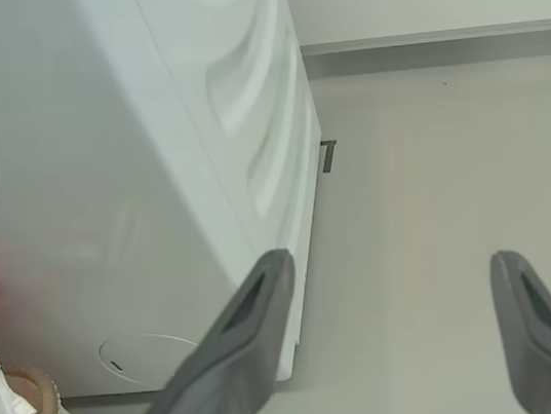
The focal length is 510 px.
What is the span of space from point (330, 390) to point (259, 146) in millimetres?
269

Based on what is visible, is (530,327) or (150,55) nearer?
(530,327)

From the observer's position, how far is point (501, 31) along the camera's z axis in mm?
873

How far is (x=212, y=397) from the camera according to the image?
7.5 centimetres

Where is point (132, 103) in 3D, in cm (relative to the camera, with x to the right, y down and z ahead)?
(-8.1, -5.8, 30.6)

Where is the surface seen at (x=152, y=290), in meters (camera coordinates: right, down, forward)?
(-0.100, 0.067, 0.418)

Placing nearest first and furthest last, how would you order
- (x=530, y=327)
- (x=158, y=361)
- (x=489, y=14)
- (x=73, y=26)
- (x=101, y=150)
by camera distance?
(x=530, y=327) < (x=73, y=26) < (x=101, y=150) < (x=158, y=361) < (x=489, y=14)

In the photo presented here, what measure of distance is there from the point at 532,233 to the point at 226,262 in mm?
427

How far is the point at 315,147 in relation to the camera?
0.82m

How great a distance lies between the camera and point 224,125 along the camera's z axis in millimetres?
438

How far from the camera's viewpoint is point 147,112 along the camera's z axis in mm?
316

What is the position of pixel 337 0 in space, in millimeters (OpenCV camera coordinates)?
(103, -357, 895)

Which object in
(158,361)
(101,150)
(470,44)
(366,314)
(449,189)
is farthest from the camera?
(470,44)

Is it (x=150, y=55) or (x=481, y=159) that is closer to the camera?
(x=150, y=55)

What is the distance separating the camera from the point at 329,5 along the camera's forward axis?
2.960 ft

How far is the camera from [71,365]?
51.3 centimetres

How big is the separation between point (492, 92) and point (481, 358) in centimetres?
54.4

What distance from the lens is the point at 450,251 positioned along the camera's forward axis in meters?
0.62

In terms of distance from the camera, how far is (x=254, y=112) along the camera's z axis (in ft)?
1.70

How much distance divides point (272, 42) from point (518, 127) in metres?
0.42

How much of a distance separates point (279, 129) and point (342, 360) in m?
0.28

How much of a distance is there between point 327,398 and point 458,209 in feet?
1.07
